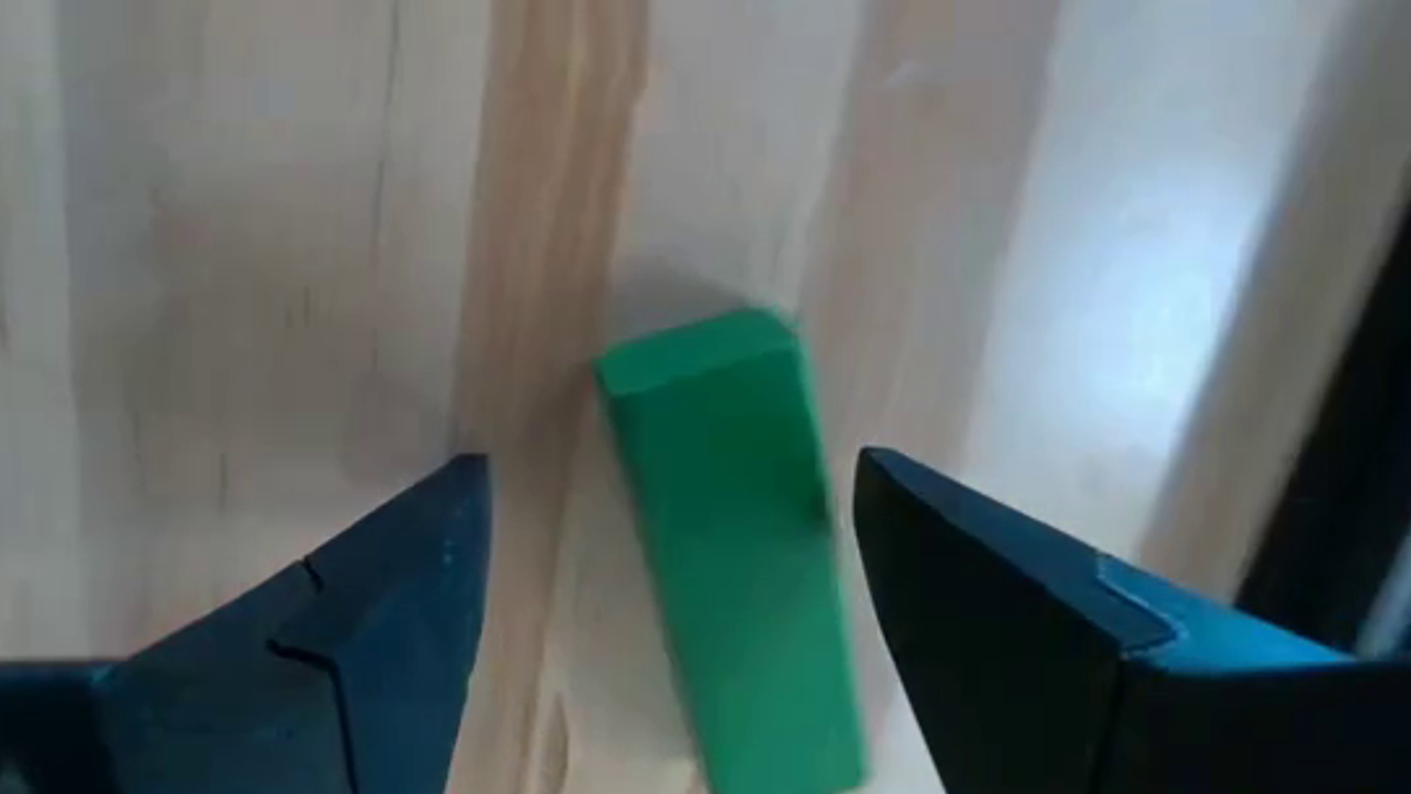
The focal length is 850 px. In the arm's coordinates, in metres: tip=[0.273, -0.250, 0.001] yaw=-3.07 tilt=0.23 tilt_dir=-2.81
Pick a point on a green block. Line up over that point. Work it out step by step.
Green block: at (730, 550)
Going straight down, the gripper lands at: (684, 481)
Error right in the picture ~ 0.005 m
Error up in the picture ~ -0.009 m
Picture right, in the arm's axes = (cos(yaw), sin(yaw)) = (cos(-3.07), sin(-3.07)) = (-0.997, -0.072)
Picture up, in the arm's axes = (-sin(yaw), cos(yaw)) = (0.072, -0.997)
Move = error right * picture right + error up * picture up = 0.005 * (-0.997, -0.072) + (-0.009) * (0.072, -0.997) = (-0.006, 0.009) m
Goal = tip + move = (0.273, -0.250) + (-0.006, 0.009) = (0.267, -0.241) m
Distance to move = sqrt((-0.006)**2 + 0.009**2) = 0.011 m
Lined up to begin with (within 0.02 m)? 0.011 < 0.02, so yes
